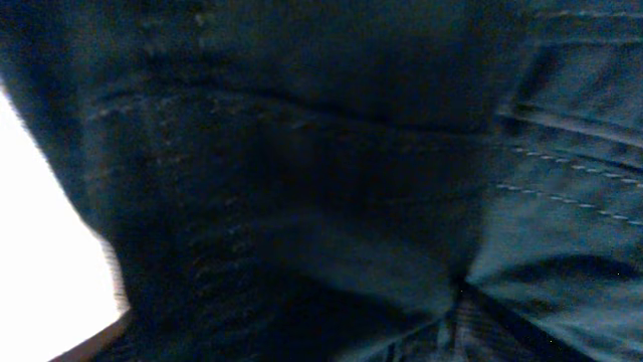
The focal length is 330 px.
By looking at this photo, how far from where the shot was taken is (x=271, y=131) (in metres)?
0.083

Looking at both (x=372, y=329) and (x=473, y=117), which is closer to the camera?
(x=473, y=117)

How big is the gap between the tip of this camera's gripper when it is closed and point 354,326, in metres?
0.024

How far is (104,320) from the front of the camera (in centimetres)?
10.1

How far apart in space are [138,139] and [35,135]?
0.075 ft

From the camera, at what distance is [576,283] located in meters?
0.106

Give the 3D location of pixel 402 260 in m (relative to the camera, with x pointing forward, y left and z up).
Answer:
(0.100, -0.024, -0.024)

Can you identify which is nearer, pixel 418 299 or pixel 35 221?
pixel 35 221

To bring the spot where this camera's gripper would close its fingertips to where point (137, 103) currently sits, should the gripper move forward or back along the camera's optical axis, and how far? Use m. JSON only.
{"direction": "back", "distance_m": 0.019}

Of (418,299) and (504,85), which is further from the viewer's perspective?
(418,299)

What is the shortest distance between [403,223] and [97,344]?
0.077m

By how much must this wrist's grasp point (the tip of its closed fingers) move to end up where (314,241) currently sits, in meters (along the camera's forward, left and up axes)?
(0.001, 0.002, 0.016)

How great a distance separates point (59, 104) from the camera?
76mm

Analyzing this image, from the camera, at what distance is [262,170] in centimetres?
8.8

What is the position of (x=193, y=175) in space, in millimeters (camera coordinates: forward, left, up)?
(84, 34, 2)

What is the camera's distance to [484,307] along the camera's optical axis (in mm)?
75

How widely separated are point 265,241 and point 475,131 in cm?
6.6

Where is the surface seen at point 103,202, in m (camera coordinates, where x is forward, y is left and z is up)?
(0.083, 0.056, -0.005)

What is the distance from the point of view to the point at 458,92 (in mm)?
82

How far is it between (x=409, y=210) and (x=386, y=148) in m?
0.021

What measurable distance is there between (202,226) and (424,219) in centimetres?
6.4

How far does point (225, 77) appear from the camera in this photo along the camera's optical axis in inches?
3.01

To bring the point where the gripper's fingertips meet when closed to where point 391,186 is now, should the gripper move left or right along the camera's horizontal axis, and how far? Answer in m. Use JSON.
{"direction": "right", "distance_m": 0.020}

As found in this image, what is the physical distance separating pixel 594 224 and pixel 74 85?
14.5 cm

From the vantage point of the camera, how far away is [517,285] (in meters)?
0.108
